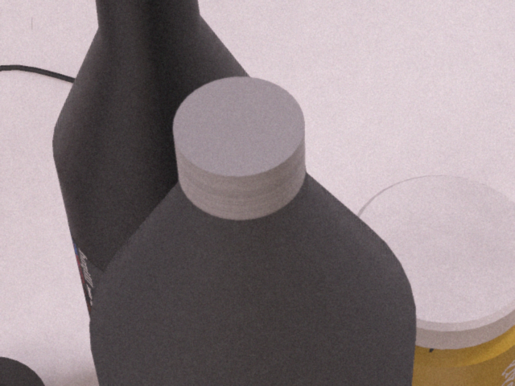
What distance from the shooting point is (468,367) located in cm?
50.2

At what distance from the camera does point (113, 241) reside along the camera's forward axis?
491mm

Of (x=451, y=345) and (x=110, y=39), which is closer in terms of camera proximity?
(x=110, y=39)

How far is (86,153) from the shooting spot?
18.71 inches

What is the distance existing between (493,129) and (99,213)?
311 mm

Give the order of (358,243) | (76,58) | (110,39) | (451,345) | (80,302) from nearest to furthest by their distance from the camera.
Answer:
(358,243) < (110,39) < (451,345) < (80,302) < (76,58)

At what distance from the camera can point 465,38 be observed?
2.558 feet

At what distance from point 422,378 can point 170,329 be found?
6.57 inches

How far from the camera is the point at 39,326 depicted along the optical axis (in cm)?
67.7

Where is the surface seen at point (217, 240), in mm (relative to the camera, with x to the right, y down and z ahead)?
(-9, 11, 346)

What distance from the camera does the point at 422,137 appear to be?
0.739 meters

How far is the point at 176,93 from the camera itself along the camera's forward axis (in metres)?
0.456

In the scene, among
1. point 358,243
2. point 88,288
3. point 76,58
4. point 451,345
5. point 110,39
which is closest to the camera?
point 358,243

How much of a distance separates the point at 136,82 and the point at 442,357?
5.57 inches

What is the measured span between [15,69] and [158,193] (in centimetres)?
32.5

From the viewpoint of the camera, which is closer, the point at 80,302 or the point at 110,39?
the point at 110,39

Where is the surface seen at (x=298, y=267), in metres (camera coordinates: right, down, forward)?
(0.010, 0.018, 0.353)

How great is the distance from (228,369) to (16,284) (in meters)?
0.348

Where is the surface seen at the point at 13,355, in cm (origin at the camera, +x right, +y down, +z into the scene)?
(-11.0, 7.3, 66.8)

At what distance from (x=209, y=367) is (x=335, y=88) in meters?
0.415

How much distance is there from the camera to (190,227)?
35.0 centimetres

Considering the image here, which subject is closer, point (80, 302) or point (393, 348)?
point (393, 348)

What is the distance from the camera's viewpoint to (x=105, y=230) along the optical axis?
48.8 cm
